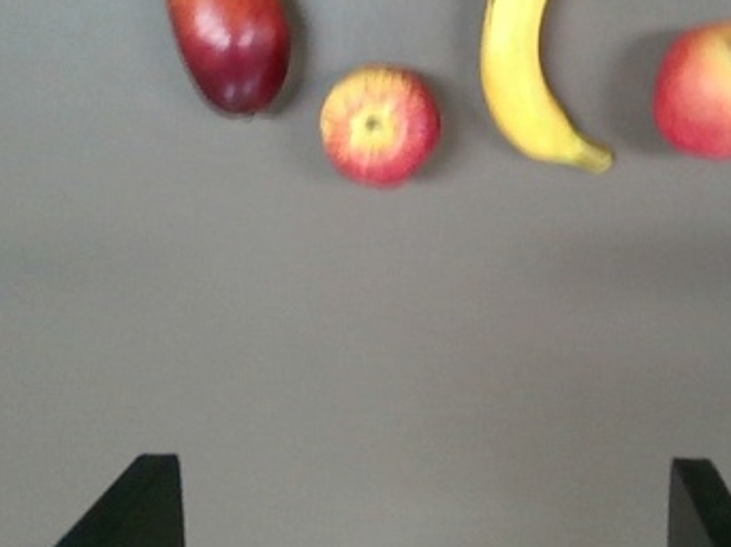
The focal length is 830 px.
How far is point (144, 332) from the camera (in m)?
0.58
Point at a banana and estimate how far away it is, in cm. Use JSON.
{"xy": [535, 20], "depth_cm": 49.1}
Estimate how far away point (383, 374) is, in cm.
57.5
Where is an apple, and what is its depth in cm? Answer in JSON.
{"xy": [379, 124], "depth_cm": 47.8}
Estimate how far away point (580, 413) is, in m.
0.57
